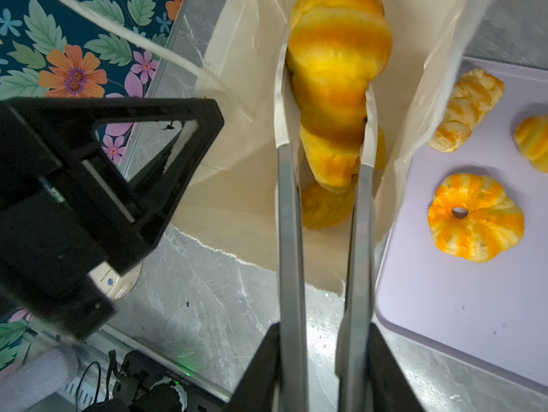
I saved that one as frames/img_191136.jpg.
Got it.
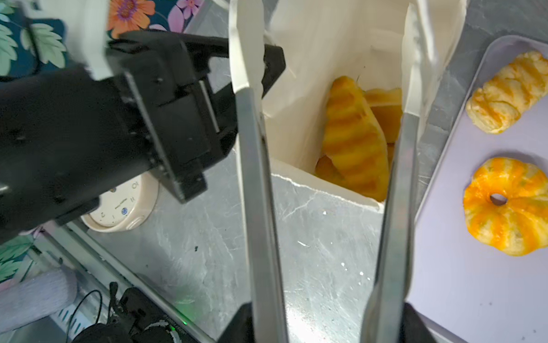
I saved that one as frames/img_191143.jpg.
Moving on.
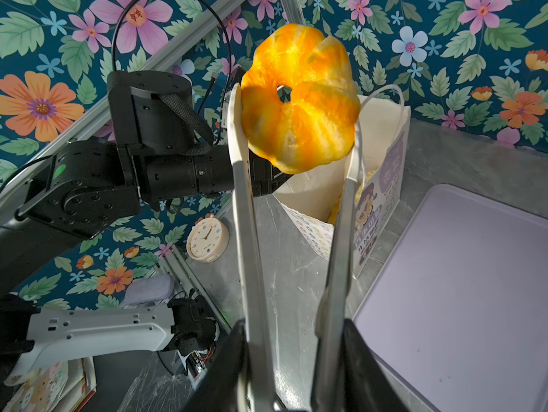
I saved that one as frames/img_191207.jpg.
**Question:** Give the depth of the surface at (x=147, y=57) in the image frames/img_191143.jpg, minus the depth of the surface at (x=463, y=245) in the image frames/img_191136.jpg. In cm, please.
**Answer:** -15.8 centimetres

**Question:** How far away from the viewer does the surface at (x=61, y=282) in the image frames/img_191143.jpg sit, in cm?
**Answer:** around 56.0 centimetres

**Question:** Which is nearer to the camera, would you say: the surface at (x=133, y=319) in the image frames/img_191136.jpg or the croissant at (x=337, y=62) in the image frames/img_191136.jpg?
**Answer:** the croissant at (x=337, y=62) in the image frames/img_191136.jpg

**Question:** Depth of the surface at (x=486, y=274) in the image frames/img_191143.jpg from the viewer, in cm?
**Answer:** around 35.5 centimetres

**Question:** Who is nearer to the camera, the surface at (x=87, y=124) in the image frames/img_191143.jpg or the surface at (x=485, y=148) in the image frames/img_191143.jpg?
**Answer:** the surface at (x=87, y=124) in the image frames/img_191143.jpg

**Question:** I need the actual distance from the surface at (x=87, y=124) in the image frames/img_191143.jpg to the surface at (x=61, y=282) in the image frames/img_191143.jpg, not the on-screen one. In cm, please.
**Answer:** around 51.9 centimetres

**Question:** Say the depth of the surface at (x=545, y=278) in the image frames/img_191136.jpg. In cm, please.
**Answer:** around 26.9 centimetres

